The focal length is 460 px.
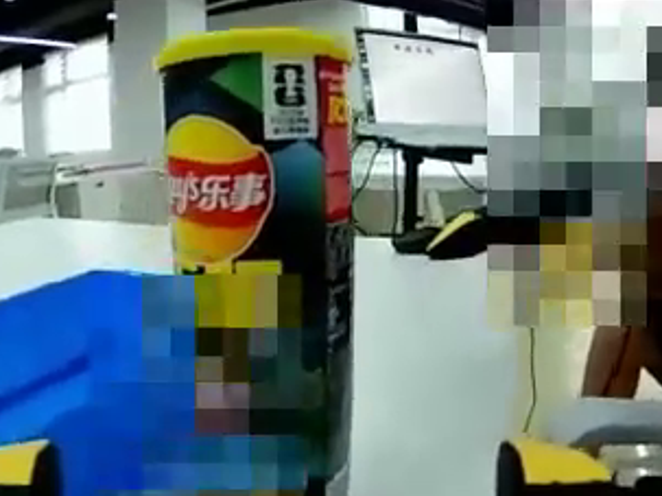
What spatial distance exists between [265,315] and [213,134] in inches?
2.17

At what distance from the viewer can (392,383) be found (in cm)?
32.9

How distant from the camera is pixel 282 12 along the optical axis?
483.8cm

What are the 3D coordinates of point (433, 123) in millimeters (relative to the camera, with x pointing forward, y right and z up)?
(990, 234, 276)

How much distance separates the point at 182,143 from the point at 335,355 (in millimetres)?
83

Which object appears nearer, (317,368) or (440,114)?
(317,368)

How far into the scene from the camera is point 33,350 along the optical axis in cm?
28.8

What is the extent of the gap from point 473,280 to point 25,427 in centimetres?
50.5

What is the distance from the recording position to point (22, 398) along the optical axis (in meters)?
0.266

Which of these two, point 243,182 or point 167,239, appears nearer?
point 243,182

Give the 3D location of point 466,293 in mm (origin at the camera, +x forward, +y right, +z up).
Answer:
(511, 156, -53)

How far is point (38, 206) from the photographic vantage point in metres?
2.452

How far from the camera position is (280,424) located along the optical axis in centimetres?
14.5

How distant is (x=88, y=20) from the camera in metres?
4.656

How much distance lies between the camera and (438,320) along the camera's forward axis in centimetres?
44.6

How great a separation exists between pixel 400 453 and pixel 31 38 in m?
6.300

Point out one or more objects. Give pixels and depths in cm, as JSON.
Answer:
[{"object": "chip container", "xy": [261, 291], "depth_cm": 13.3}, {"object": "box", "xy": [1, 376], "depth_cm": 25.8}]
